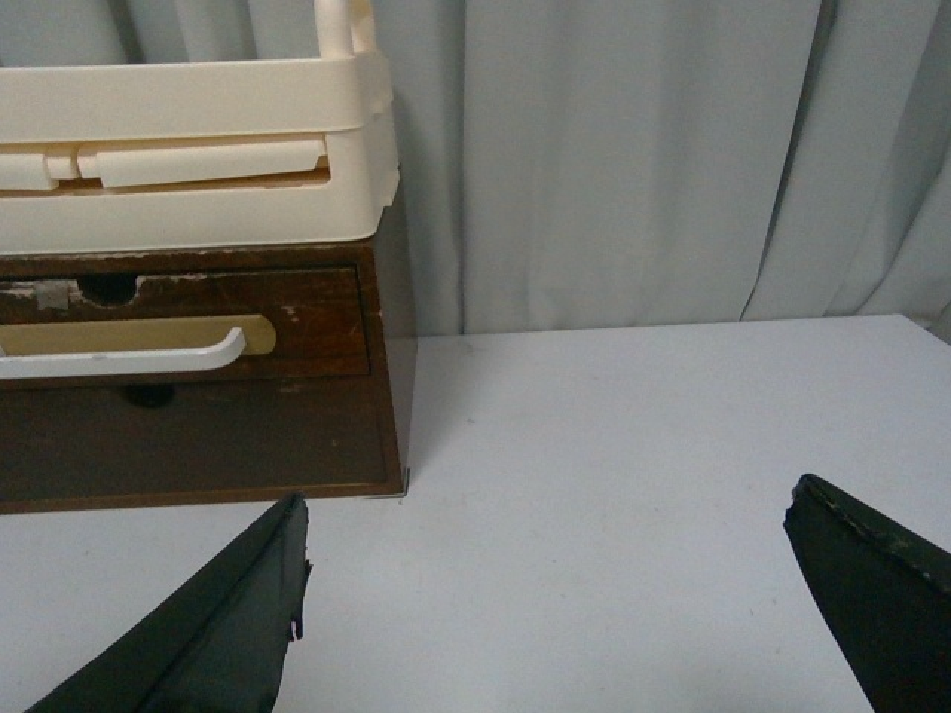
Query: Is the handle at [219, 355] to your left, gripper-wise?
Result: yes
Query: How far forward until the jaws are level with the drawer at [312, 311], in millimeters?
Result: 280
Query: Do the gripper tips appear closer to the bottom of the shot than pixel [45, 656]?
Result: no
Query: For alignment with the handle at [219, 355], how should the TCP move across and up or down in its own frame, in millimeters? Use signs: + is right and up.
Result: -173, -114
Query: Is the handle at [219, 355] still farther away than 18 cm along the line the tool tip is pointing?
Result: yes
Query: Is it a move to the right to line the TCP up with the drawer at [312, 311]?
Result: no
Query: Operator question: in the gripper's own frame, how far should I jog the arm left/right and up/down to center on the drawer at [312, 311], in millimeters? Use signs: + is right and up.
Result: -117, -96
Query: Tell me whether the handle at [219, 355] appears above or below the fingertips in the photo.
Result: above
